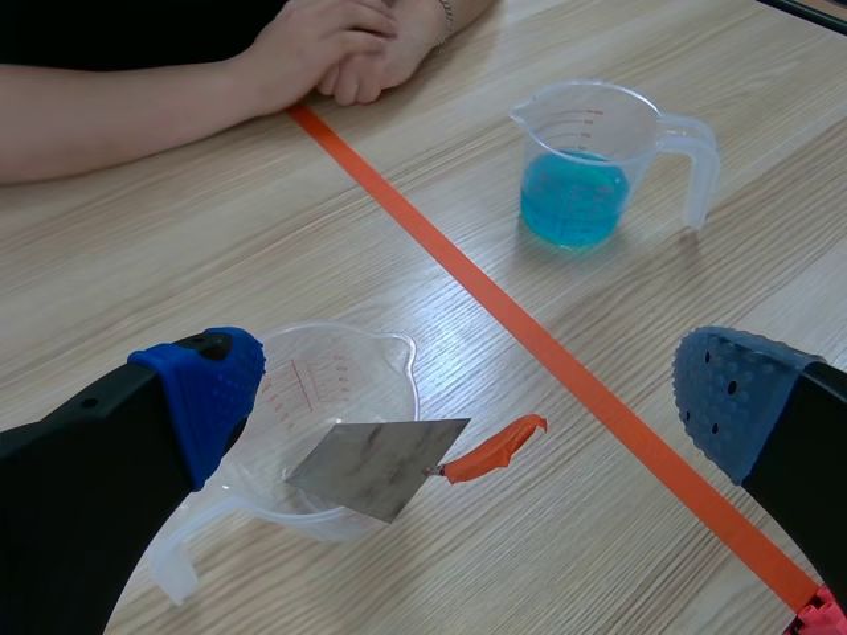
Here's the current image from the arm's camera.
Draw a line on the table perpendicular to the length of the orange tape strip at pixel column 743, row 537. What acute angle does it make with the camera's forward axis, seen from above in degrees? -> 53 degrees.
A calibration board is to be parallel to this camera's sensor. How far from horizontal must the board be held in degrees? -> 35 degrees.
